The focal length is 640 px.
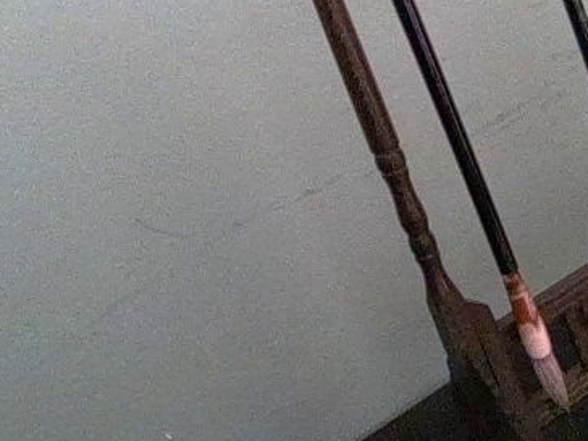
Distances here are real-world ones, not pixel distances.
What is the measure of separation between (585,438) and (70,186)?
30.6 centimetres

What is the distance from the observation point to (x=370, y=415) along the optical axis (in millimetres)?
463

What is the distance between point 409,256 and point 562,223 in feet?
0.410

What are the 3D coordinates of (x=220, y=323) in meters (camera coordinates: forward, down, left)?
(0.424, 0.066, 0.046)

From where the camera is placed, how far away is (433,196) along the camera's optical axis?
435mm

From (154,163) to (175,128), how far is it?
0.080ft

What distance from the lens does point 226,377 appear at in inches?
17.07

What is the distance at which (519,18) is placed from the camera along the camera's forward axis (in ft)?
1.353

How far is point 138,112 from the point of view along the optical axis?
0.381 metres

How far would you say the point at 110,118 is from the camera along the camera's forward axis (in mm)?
379

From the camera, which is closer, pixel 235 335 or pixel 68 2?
pixel 68 2

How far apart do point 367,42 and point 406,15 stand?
14.3 cm

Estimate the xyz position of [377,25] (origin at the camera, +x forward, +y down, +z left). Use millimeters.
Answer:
(395, -124, -53)

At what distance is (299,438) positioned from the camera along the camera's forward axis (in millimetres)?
456

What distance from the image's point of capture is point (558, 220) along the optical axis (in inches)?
18.03

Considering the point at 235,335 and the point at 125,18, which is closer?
the point at 125,18

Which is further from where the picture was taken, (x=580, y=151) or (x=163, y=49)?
(x=580, y=151)

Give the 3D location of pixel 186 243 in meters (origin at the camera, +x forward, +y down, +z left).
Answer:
(0.407, 0.013, 0.065)

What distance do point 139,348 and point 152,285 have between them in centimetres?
4.2

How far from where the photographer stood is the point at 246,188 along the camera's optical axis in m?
0.405

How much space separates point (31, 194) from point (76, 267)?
4.9 centimetres
